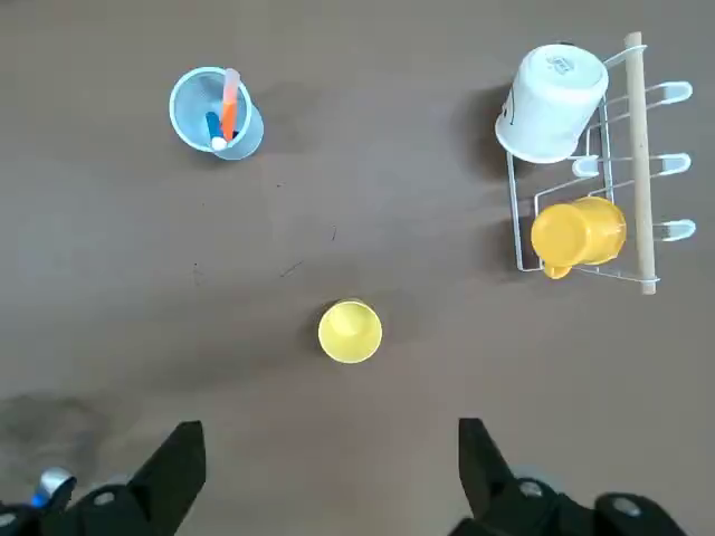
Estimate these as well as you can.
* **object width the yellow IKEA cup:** 8.0 cm
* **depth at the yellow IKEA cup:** 56.9 cm
